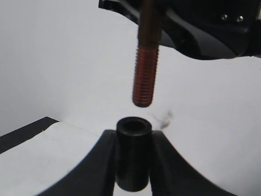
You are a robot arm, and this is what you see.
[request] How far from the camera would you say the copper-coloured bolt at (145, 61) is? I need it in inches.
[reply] 3.6 inches
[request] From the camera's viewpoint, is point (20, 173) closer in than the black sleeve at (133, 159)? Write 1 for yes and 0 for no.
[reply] 0
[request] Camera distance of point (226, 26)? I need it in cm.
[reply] 11.2 centimeters
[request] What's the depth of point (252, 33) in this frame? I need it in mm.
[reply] 129 millimeters
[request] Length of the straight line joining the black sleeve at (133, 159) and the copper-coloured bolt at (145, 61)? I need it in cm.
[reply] 4.6 centimeters
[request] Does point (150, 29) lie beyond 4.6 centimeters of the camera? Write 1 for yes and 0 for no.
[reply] 1
